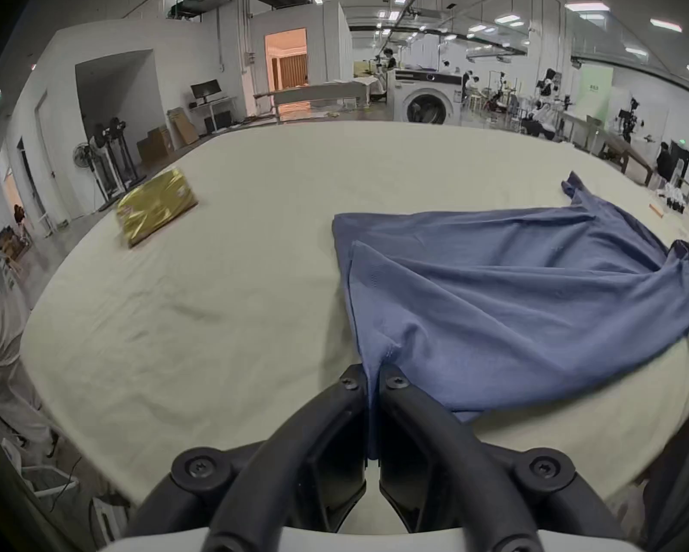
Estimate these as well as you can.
Input: Depth check: which is nearer the camera, point (x=558, y=285) or point (x=357, y=125)? Format: JSON
Output: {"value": "point (x=558, y=285)"}
Input: Depth check: which is nearer the camera, point (x=280, y=414) or point (x=576, y=167)? Format: JSON
Output: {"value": "point (x=280, y=414)"}
Input: Depth check: which is nearer the camera, point (x=336, y=361) or point (x=427, y=197)? Format: JSON
Output: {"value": "point (x=336, y=361)"}
Input: What's the depth to point (x=184, y=422) in m? Roughly is fine. Format: JSON
Output: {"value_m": 0.15}
Input: What's the length of the vector from point (x=280, y=414) to point (x=427, y=197) in m? Roughly is fine. Format: JSON
Output: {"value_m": 0.35}
